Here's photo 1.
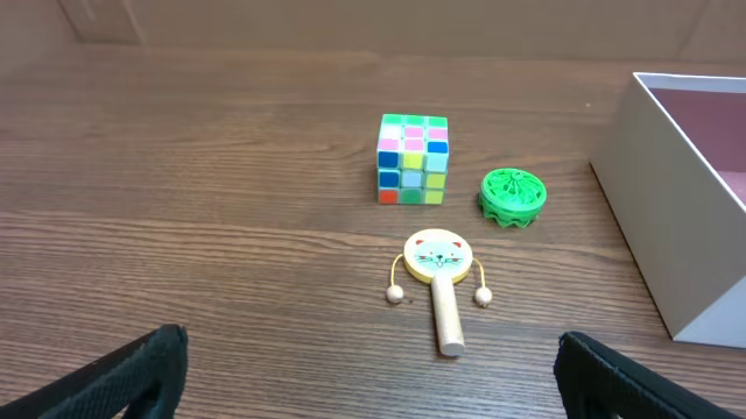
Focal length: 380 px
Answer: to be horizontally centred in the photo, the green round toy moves left.
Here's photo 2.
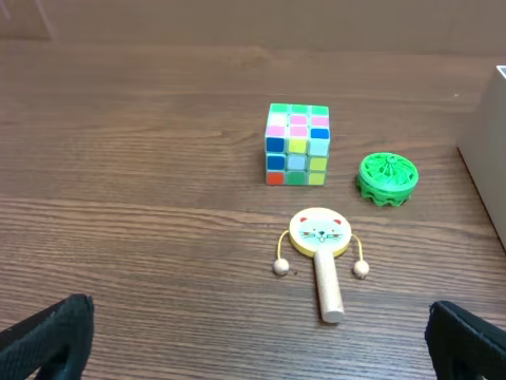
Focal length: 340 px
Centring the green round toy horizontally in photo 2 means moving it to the left.
